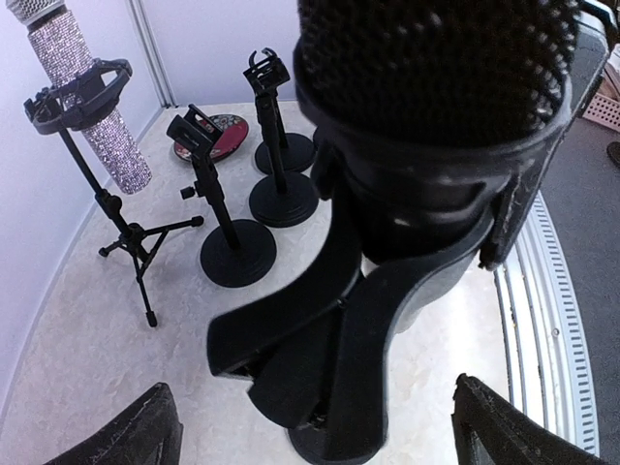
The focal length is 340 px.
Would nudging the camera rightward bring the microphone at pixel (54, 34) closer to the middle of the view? no
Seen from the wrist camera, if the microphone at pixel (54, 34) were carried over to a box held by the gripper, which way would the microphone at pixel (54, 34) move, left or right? right
